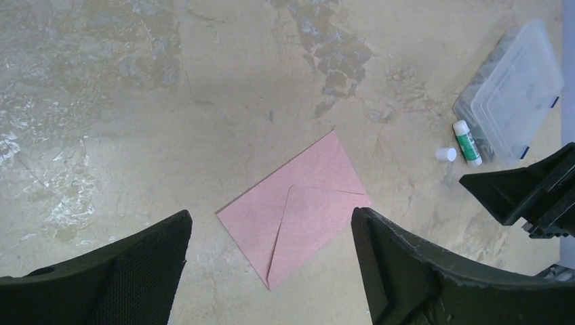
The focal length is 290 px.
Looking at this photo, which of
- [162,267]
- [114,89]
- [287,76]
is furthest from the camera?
[287,76]

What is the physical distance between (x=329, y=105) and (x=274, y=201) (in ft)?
0.418

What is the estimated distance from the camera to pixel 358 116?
0.360 m

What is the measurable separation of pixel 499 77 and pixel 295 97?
0.319 metres

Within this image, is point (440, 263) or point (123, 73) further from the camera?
point (123, 73)

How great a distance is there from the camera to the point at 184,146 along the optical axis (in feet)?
0.897

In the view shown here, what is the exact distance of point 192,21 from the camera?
0.879ft

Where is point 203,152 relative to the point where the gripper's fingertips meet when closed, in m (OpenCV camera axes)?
(-0.078, -0.036, 0.134)

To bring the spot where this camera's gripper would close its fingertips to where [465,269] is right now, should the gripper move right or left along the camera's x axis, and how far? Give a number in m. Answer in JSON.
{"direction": "right", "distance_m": 0.052}

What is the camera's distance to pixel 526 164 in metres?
0.541

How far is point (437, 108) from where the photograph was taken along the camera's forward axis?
1.386 ft

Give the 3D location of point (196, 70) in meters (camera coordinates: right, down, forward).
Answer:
(-0.090, -0.089, 0.273)

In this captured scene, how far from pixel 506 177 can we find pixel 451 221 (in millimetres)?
159

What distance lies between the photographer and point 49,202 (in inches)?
9.11

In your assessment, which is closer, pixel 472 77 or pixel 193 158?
pixel 193 158

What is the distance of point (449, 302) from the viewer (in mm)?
64

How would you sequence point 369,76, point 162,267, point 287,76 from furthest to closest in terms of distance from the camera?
point 369,76 > point 287,76 > point 162,267

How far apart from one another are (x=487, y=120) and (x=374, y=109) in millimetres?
176

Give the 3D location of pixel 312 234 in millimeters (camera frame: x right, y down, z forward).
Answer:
(24, 81, 341)

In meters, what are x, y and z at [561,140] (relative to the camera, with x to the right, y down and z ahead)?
(0.556, -0.051, 0.596)

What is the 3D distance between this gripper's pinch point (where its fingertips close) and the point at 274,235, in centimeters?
18.1

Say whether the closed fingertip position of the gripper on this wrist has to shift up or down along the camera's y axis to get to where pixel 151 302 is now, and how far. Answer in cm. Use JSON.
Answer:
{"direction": "down", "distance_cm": 2.4}

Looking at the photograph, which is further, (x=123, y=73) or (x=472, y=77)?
(x=472, y=77)

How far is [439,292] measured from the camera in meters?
0.068

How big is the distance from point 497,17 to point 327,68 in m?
0.347

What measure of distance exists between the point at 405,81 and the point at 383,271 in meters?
0.343

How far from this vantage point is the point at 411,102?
398 millimetres
